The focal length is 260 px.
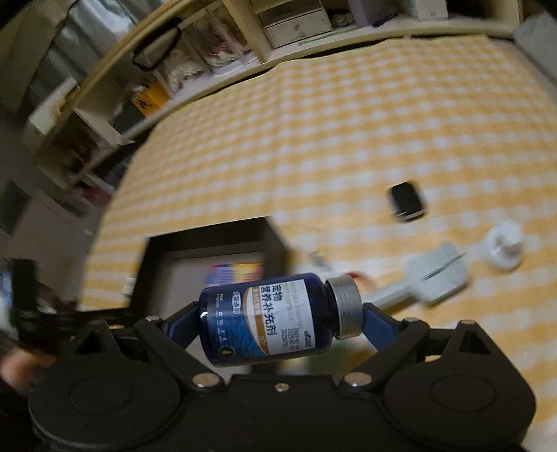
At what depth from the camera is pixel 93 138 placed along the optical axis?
0.929 meters

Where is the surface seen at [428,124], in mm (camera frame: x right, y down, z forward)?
(205, -165, 300)

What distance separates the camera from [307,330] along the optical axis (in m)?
0.116

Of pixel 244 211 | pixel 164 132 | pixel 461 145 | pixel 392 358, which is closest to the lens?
pixel 392 358

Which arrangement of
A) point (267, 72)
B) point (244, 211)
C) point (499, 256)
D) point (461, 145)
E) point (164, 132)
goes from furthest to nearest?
point (164, 132) > point (267, 72) > point (244, 211) > point (461, 145) > point (499, 256)

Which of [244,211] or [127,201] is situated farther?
[127,201]

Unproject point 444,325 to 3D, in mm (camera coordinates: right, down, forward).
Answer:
(150, 79, 201)

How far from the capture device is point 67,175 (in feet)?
3.429

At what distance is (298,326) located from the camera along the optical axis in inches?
4.57

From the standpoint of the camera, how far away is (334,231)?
303 millimetres

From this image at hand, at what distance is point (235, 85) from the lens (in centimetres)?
57.0

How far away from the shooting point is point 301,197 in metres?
0.344

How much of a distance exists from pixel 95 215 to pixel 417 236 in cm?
102.8

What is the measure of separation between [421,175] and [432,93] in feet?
0.579

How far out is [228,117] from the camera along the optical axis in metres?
0.503

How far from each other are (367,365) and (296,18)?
2.432ft

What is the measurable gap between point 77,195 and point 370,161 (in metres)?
1.620

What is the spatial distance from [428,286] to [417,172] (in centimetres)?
15.0

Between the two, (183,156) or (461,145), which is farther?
(183,156)

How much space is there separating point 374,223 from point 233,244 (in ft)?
0.573

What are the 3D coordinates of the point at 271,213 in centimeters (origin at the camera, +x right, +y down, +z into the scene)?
(-1.7, -3.8, 35.2)

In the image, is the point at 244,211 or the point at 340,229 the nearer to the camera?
the point at 340,229

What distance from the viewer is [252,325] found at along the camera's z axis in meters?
0.116
